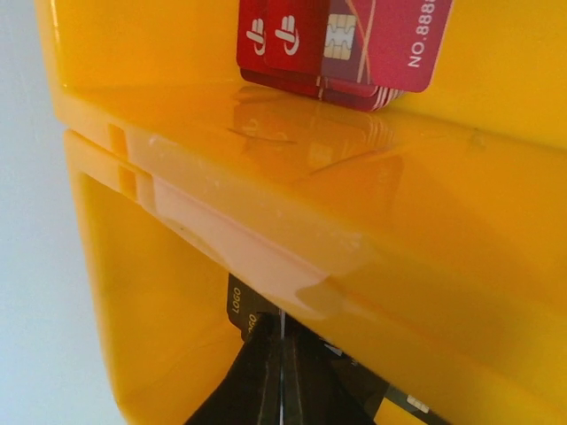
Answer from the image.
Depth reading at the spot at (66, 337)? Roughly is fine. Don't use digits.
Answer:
twenty-seven centimetres
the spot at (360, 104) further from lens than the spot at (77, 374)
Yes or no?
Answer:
no
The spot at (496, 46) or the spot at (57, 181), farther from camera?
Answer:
the spot at (57, 181)
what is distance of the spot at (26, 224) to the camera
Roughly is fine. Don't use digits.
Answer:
twenty-two centimetres
